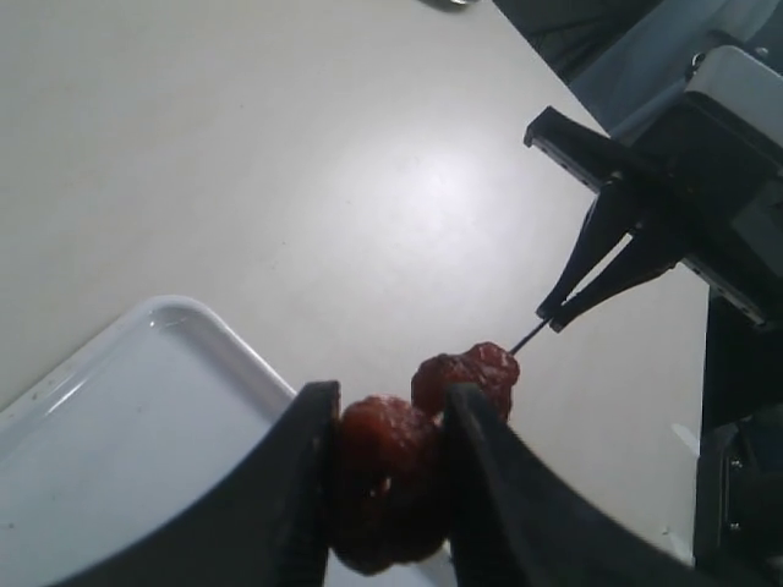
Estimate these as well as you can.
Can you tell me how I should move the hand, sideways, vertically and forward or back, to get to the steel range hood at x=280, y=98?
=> no steel range hood in this image
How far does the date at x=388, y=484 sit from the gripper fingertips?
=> 1.6 cm
